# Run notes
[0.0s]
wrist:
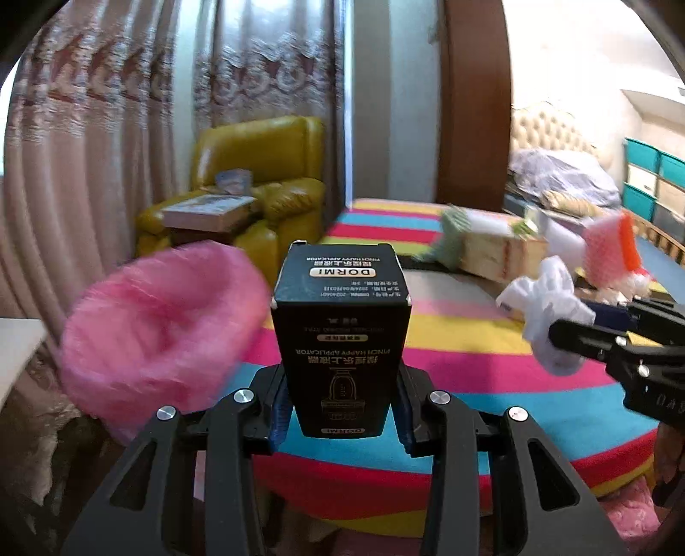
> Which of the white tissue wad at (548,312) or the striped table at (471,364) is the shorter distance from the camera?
the white tissue wad
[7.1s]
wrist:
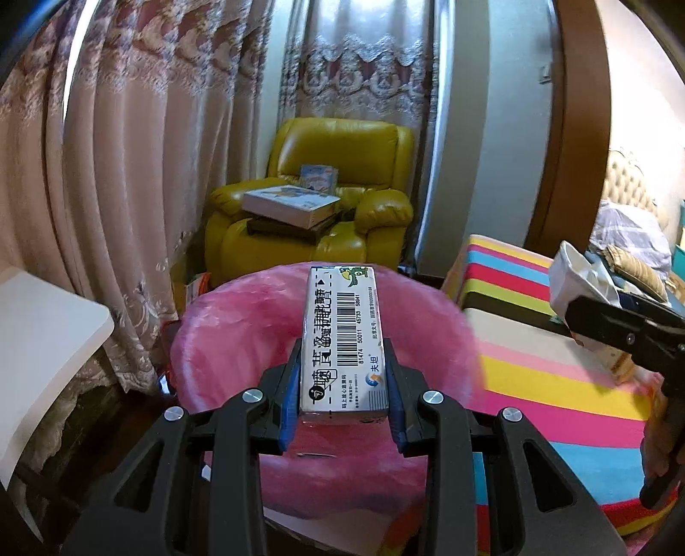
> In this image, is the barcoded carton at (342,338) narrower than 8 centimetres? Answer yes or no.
yes
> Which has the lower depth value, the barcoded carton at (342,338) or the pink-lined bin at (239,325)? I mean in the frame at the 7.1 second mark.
the barcoded carton
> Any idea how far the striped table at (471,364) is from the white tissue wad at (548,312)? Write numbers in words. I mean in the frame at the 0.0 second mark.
eight centimetres
